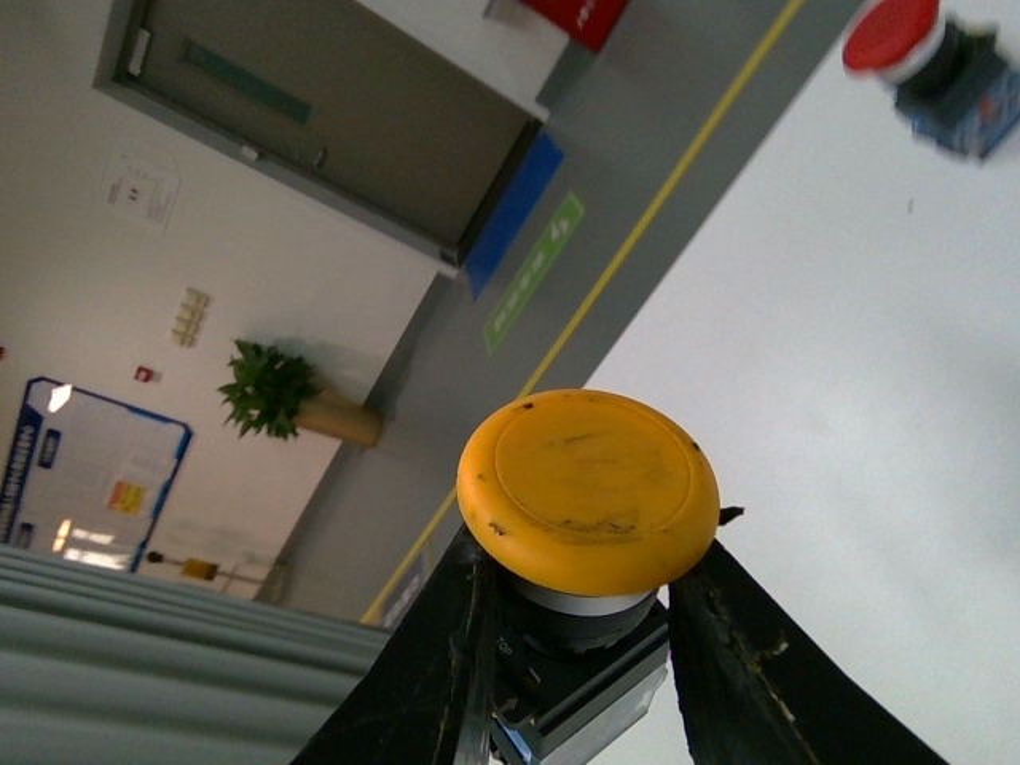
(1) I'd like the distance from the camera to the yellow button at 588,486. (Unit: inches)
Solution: About 3.3 in.
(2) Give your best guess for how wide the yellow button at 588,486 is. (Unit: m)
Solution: About 0.035 m.
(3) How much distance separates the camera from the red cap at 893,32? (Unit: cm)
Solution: About 24.5 cm.
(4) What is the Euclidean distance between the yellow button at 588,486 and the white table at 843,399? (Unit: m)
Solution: About 0.259 m.
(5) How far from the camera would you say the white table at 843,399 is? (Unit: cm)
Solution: About 29.6 cm.
